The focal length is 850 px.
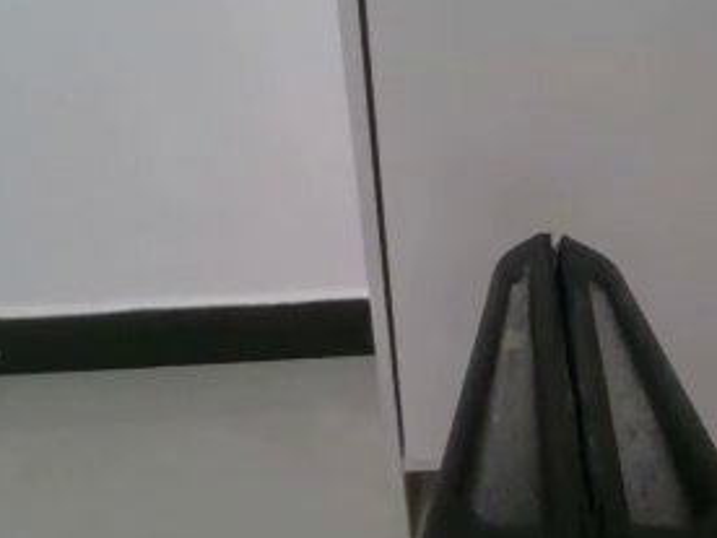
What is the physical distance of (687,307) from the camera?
0.552 metres

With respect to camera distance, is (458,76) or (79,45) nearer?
(458,76)

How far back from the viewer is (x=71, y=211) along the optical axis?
88.4 cm

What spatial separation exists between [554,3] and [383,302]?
0.205m

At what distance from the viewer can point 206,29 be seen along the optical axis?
0.769 metres

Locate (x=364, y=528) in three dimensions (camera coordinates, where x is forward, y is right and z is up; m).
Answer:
(0.800, 0.008, -0.245)

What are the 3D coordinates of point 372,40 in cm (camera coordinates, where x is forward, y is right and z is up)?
(43.2, 0.9, 11.4)

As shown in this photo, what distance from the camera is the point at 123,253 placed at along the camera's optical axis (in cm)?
90.8

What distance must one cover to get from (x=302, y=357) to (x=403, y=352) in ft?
1.346

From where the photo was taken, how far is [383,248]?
1.667 feet

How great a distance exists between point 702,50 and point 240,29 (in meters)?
0.441

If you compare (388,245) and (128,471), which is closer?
(388,245)

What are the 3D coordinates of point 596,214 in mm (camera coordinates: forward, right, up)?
(505, 145, 33)

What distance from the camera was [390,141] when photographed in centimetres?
46.7

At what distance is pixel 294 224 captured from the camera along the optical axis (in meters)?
0.883

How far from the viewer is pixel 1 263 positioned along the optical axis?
923 millimetres

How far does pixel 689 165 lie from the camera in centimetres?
48.4

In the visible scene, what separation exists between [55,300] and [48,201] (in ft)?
0.394

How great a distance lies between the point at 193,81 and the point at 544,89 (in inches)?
16.78

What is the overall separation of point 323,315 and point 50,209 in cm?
28.6

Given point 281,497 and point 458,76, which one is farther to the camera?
point 281,497
